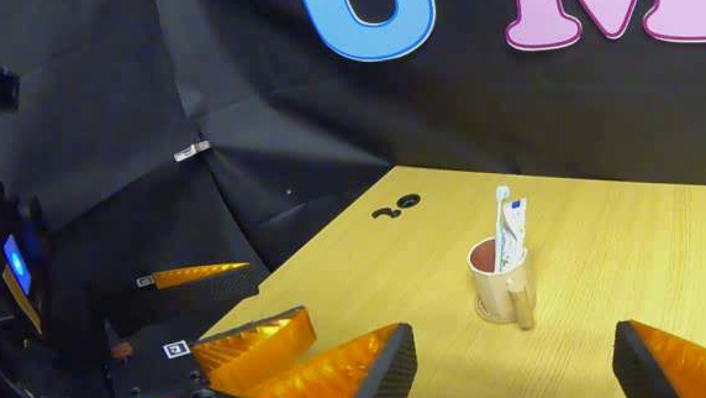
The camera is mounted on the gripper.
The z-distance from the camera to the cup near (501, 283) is 48 cm.
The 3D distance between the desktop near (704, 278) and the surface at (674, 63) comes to 39 cm.
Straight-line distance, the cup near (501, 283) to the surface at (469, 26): 48 cm.
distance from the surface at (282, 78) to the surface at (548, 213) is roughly 73 cm
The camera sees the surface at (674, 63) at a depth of 42 cm.
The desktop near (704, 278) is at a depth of 40 cm.
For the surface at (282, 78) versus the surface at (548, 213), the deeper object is the surface at (282, 78).
